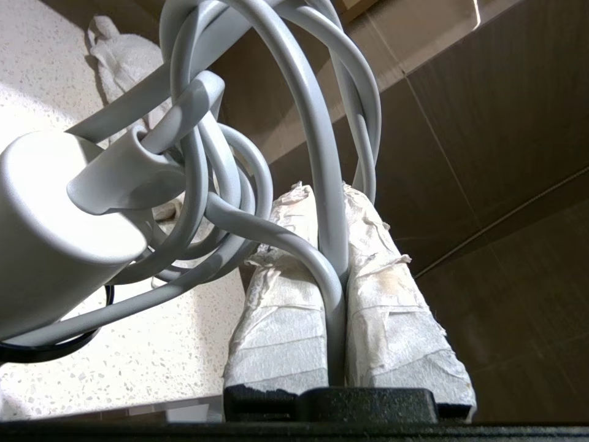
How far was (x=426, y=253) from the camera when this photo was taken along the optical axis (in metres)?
1.05

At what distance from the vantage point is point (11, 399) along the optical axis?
0.26 metres

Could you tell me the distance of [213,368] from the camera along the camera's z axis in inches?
16.35

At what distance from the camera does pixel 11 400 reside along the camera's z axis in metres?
0.26

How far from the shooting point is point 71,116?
45.2cm

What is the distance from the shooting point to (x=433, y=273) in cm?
126.3

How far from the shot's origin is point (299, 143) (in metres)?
0.50
